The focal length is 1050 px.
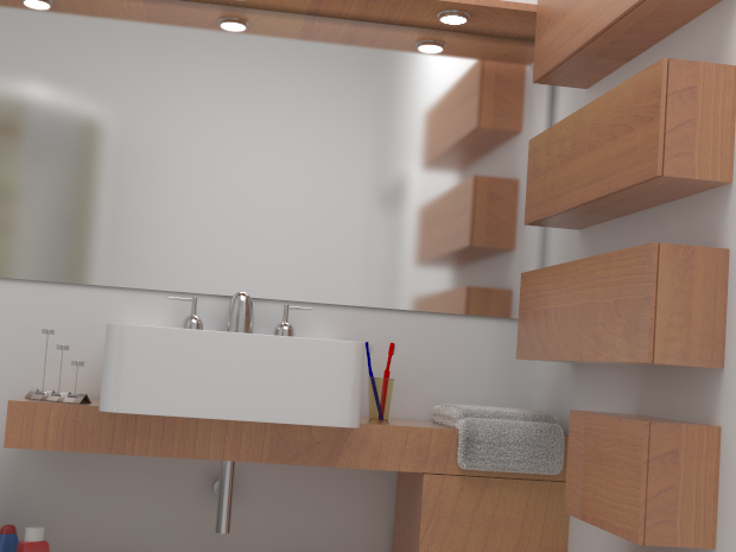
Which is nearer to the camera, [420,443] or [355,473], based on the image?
[420,443]

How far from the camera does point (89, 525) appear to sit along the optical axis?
304 cm

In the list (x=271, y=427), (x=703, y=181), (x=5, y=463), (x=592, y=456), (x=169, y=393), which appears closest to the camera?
(x=703, y=181)

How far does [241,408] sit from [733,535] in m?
1.17

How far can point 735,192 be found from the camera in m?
2.18

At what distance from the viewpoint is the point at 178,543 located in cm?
308

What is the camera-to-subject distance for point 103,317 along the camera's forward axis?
3091 mm

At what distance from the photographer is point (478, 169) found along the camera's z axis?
10.9 feet

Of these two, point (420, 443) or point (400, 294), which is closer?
point (420, 443)

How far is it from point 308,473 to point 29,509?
0.82 metres

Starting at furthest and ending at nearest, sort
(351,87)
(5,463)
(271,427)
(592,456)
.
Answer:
1. (351,87)
2. (5,463)
3. (271,427)
4. (592,456)

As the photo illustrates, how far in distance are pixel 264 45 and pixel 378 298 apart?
85 cm

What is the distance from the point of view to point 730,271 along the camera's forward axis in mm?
2165

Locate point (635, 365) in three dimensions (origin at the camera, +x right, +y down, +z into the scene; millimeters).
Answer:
(624, 208, 2480)

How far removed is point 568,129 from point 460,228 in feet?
2.15

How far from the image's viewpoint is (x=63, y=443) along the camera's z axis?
270cm

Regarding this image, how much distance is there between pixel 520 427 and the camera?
2886 mm

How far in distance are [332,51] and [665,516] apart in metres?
1.78

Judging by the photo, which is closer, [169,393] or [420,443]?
[169,393]

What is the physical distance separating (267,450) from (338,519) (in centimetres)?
50

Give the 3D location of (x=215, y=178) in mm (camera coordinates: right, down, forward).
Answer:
(-461, -294, 3168)

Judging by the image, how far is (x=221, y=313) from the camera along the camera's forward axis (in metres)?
3.15

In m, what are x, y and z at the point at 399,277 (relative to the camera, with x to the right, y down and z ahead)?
(0.10, 0.00, 3.24)
